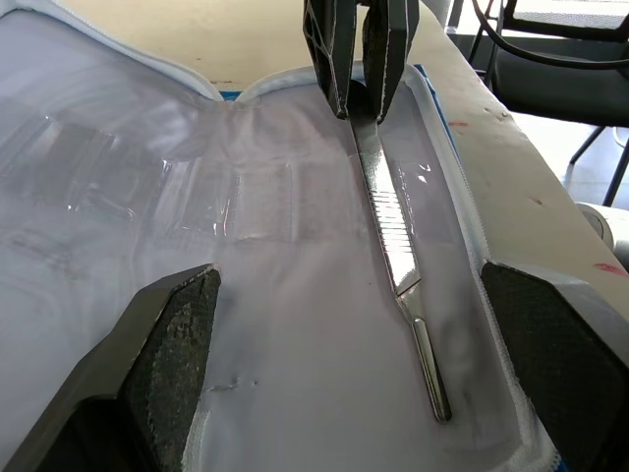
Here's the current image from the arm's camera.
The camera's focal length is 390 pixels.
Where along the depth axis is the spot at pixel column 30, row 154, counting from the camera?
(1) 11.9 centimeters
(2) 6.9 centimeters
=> (1)
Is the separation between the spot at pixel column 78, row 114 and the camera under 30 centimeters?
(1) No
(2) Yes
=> (2)
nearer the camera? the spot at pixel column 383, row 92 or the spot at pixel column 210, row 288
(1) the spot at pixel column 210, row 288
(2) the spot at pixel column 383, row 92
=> (1)
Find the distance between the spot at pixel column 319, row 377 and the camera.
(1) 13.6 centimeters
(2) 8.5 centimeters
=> (2)
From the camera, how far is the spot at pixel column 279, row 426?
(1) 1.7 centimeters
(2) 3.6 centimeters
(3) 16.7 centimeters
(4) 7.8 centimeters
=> (4)
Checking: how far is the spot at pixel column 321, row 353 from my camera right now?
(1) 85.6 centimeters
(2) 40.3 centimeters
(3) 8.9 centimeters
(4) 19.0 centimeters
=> (3)
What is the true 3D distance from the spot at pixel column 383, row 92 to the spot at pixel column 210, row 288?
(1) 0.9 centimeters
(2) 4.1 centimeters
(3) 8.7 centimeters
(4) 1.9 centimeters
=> (3)
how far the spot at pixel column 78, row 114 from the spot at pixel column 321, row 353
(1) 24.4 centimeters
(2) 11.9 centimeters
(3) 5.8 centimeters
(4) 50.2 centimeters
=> (2)
